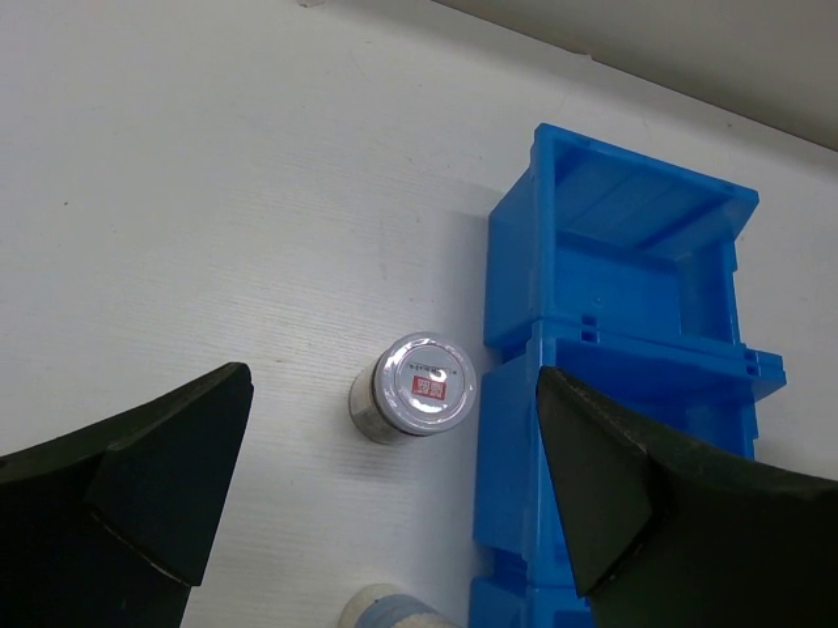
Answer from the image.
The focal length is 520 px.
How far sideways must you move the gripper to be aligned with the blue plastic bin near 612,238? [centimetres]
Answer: 20cm to the right.
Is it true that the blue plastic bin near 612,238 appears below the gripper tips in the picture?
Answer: No.
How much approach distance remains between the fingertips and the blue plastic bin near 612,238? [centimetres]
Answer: 29cm.
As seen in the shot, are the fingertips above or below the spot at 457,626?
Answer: Above.
